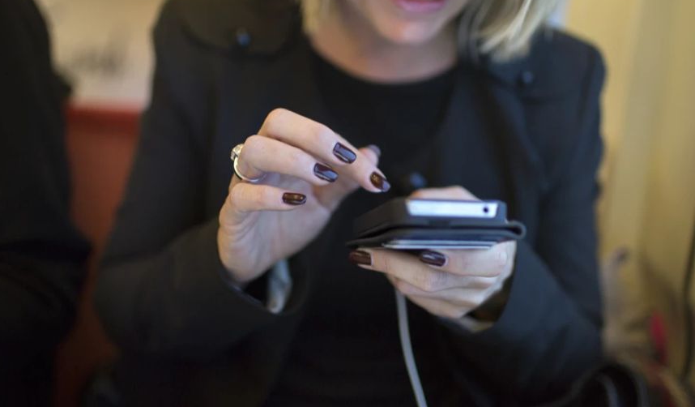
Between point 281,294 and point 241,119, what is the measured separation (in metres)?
0.17

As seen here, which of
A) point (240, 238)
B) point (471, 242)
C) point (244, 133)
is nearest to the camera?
point (471, 242)

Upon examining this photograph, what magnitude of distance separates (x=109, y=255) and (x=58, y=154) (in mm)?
118

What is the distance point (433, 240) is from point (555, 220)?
0.34m

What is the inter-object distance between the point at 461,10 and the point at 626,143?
424mm

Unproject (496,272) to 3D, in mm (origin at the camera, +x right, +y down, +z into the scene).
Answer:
(107, 50, 497)

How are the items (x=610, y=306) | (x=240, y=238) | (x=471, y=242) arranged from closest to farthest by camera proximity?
(x=471, y=242) < (x=240, y=238) < (x=610, y=306)

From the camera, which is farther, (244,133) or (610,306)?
(610,306)

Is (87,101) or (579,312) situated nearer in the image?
(579,312)

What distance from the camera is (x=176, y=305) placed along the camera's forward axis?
60cm

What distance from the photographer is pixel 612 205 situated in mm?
1020

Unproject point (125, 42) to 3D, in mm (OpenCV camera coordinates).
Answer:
(-361, -262, 1120)

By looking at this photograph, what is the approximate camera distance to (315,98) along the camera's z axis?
26.2 inches

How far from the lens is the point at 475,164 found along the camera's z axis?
2.20 feet

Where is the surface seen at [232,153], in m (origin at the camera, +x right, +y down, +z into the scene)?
(-0.08, -0.04, 0.50)

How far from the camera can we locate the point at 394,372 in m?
0.66

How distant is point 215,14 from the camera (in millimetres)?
710

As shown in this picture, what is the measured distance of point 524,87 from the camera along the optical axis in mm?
695

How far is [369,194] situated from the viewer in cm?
66

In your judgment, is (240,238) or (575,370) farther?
(575,370)

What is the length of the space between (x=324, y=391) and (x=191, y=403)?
128mm

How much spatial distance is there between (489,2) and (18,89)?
0.47m

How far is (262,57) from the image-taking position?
69 cm
